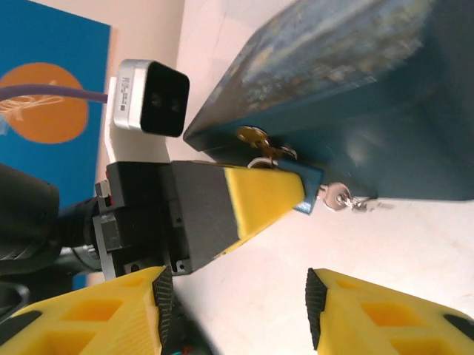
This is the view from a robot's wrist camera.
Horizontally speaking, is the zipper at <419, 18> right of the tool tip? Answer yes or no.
This photo doesn't show any zipper.

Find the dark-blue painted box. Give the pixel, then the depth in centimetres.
<355, 96>, 9.7 cm

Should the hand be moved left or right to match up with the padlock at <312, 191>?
right

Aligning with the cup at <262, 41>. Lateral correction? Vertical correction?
I can't tell, because I don't see any cup.

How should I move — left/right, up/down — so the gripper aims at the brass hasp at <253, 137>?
right by 0.7 cm, then up by 2.2 cm

